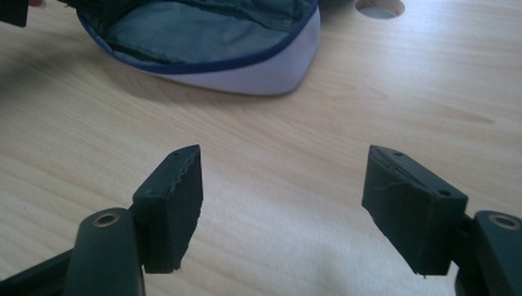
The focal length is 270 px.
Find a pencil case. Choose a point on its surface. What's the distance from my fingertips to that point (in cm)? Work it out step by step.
Where the fingertips would meet: at (281, 163), depth ~ 11.2 cm
Pencil case: at (225, 46), depth ~ 24.7 cm
Forward = object depth - fingertip depth = 24.7 - 11.2 = 13.5 cm
Right of the fingertips ~ -4.1 cm
Down from the fingertips ~ -10.0 cm
Straight-line distance = sqrt(forward**2 + right**2 + down**2) = sqrt(13.5**2 + (-4.1)**2 + (-10.0)**2) = 17.3 cm
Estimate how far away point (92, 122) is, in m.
0.21
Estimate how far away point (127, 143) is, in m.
0.20
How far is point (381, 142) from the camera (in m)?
0.18
